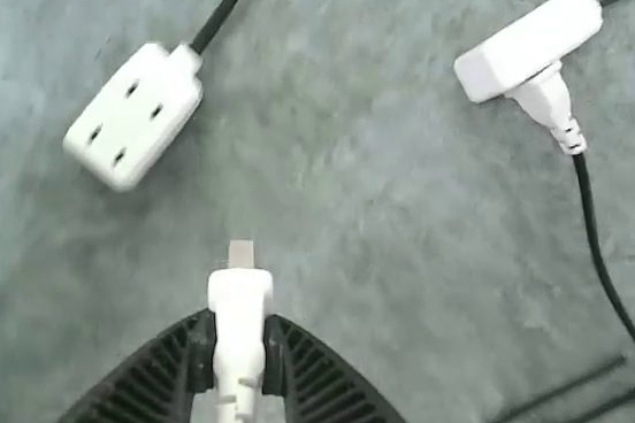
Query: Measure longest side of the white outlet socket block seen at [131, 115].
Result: I make the white outlet socket block seen at [131, 115] about 59 millimetres.
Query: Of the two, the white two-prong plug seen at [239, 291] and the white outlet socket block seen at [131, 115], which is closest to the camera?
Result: The nearer one is the white two-prong plug.
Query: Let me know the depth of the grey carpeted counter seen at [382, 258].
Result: The depth is 226 millimetres.
